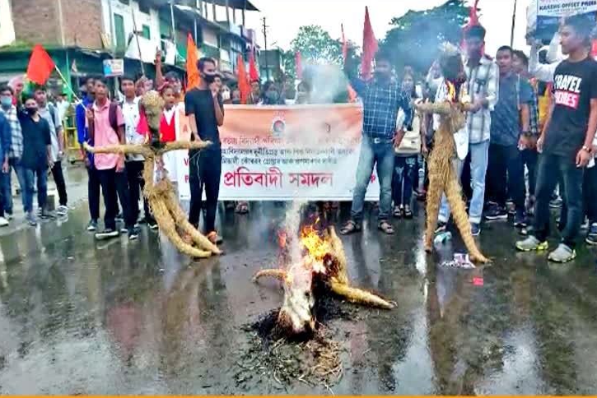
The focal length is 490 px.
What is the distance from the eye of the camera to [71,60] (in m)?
24.1

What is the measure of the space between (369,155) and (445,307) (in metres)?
2.78

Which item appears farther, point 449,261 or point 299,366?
point 449,261

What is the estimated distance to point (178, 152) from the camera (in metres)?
7.86

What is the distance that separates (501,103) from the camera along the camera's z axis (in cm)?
626

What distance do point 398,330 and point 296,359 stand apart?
0.85 m

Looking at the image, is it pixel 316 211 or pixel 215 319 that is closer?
pixel 215 319

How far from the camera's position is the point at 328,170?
24.2ft

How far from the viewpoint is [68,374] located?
10.2ft

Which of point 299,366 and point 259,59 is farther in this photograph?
point 259,59

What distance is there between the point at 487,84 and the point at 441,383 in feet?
11.8

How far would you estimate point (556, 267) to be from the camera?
474cm

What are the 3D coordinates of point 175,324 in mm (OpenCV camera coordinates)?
(-939, 961, 3789)

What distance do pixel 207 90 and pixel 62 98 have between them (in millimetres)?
14977

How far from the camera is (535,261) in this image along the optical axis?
498 cm

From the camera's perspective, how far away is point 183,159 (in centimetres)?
780

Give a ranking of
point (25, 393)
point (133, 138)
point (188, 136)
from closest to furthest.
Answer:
point (25, 393) → point (133, 138) → point (188, 136)

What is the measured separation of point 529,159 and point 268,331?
4.88m

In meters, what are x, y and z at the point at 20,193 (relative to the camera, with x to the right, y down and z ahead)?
(-5.89, -0.11, 10.47)

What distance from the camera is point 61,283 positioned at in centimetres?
489

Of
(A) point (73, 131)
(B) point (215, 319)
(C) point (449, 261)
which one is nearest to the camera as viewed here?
(B) point (215, 319)

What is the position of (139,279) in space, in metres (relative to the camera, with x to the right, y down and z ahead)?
(-1.56, 0.79, 4.85)

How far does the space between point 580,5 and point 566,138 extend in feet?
28.6
